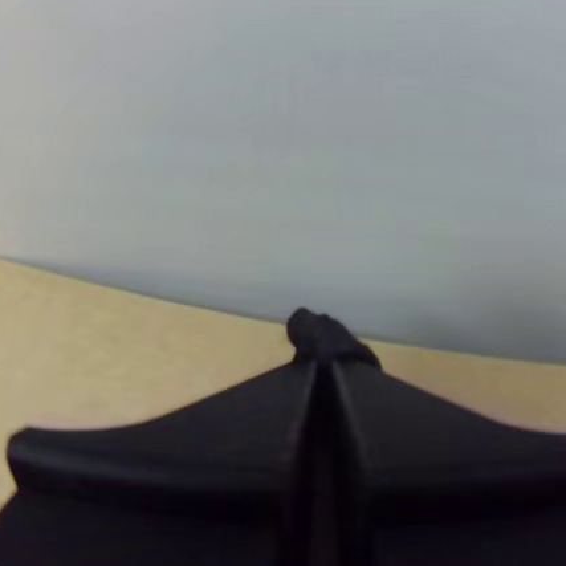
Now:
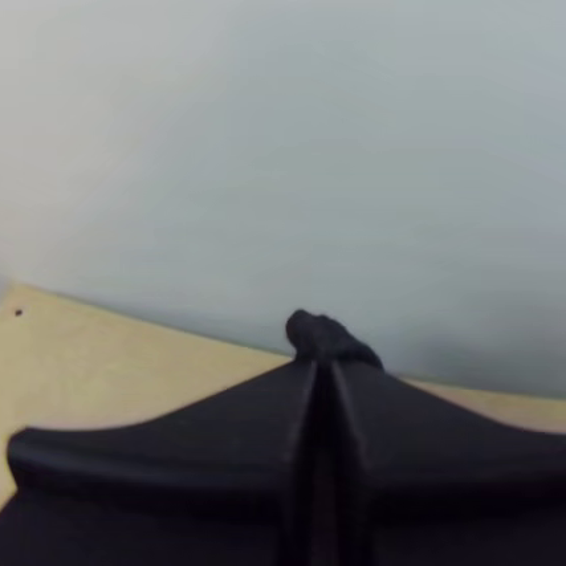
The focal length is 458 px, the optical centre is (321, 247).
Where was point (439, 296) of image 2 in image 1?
[416, 245]
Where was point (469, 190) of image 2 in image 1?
[446, 116]
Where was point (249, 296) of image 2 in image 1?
[203, 250]
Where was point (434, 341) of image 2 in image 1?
[412, 298]
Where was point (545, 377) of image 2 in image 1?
[538, 339]
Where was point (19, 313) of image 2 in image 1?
out of view
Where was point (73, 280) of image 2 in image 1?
[20, 243]
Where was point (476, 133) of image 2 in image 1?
[451, 47]
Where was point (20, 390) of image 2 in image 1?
out of view
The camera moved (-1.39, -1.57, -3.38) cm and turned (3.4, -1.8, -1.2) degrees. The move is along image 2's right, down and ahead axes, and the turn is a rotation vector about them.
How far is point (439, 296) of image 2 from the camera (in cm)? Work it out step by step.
Match in image 1: (416, 245)
Lens distortion: small
Without the rotation = (416, 245) rotated by (-3.4, 1.8, 1.2) degrees = (431, 274)
Disparity in y = 274 - 296 = -22 px
Pixels from centre = 274 - 247 = 27 px
Depth = (focal length × move down - pixels from centre × move ahead) / disparity = (458 × (-1.57) - 27 × (-3.38)) / (-22) = (-719.06 - (-91.26)) / (-22) = -627.8 / (-22) = 28.5 cm
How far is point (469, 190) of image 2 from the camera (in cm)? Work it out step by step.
Match in image 1: (446, 116)
Lens distortion: too large to triangulate
Depth by eye ≈ 22.7 cm
